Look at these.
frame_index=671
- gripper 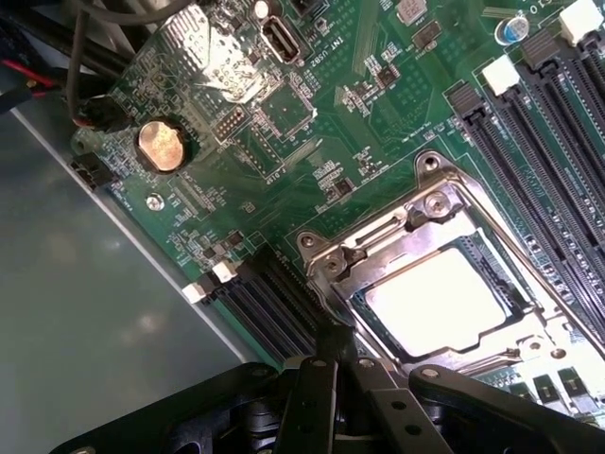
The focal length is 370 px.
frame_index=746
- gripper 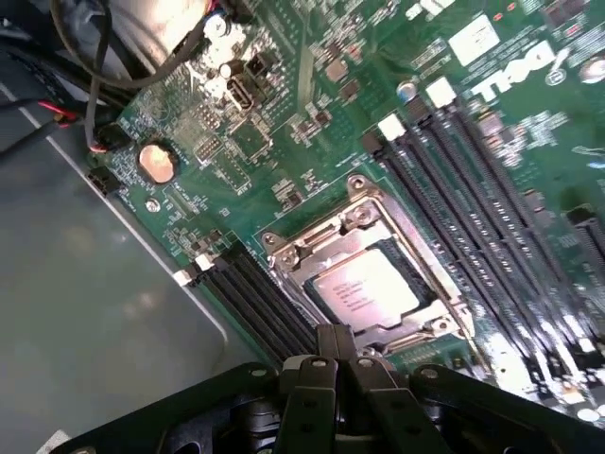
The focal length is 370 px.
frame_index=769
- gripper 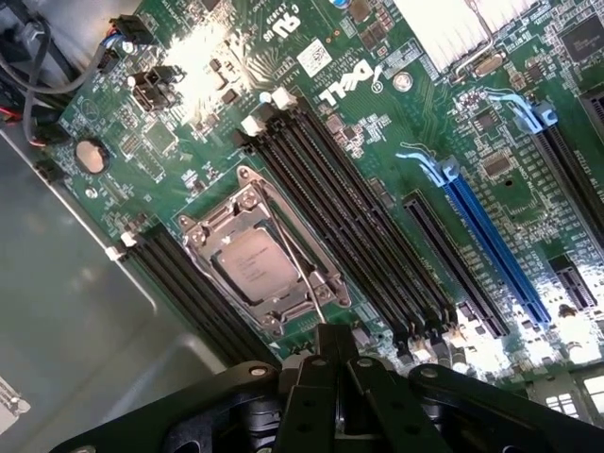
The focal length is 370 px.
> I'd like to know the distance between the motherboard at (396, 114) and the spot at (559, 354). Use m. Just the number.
0.154
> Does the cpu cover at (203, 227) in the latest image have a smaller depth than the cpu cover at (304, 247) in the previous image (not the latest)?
no
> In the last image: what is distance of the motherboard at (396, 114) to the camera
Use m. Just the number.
0.169
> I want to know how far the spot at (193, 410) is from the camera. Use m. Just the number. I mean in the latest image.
0.085
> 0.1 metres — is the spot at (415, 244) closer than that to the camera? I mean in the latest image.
no
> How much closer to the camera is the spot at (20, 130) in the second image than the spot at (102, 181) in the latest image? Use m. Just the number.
0.050
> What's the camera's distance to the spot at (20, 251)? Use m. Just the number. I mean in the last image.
0.212
